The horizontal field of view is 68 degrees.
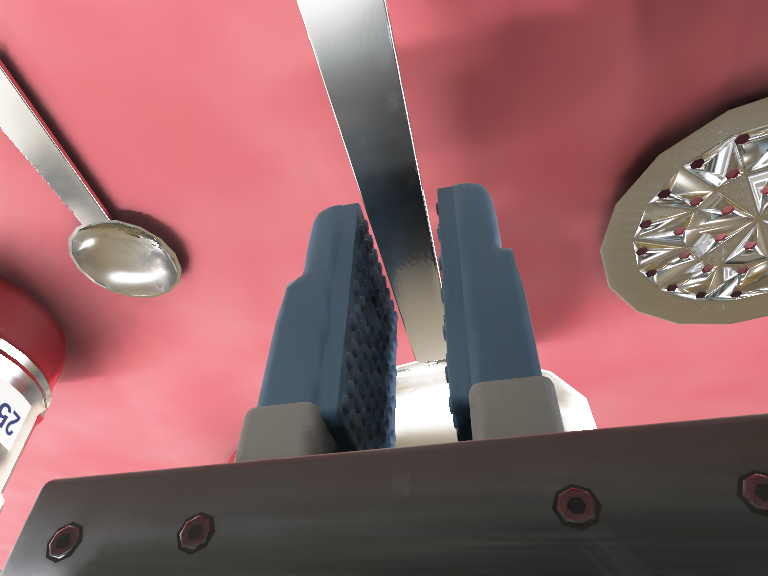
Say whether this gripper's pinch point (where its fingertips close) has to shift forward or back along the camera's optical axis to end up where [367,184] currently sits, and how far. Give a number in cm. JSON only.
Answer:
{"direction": "back", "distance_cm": 2.3}

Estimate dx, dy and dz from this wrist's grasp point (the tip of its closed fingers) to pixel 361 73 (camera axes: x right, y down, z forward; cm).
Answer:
(-1.1, -2.9, -3.7)

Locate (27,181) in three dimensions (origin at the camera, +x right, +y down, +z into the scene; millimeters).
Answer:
(-113, -34, 180)

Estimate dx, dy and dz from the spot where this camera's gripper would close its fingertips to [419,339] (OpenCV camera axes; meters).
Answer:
(0.002, 0.019, 0.007)

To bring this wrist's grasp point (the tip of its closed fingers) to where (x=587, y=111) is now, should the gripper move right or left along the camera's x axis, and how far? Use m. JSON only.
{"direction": "right", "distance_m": 0.049}

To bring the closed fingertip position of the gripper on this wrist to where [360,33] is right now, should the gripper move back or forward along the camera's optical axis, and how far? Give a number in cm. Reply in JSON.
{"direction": "back", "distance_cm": 4.2}

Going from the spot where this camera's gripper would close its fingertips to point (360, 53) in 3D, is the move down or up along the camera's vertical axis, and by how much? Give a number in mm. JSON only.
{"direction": "up", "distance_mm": 31}

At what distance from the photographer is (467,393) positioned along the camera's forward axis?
0.262 ft

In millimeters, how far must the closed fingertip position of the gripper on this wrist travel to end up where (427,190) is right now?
54

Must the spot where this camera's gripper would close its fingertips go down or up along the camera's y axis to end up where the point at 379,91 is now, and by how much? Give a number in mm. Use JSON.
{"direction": "up", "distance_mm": 27}

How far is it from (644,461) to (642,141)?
129mm

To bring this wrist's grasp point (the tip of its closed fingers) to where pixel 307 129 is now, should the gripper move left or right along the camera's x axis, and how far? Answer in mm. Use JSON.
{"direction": "left", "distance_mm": 29}

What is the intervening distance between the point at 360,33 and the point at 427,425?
0.123 metres

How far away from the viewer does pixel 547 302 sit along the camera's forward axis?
0.714 feet

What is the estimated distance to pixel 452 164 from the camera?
0.562ft

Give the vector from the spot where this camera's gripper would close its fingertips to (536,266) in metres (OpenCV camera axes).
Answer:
(0.048, -0.001, 0.072)

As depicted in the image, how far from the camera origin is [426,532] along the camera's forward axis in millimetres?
60

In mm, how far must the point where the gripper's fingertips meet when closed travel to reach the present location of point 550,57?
66

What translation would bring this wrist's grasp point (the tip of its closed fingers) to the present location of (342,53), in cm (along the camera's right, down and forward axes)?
(-1.4, -3.1, -3.9)
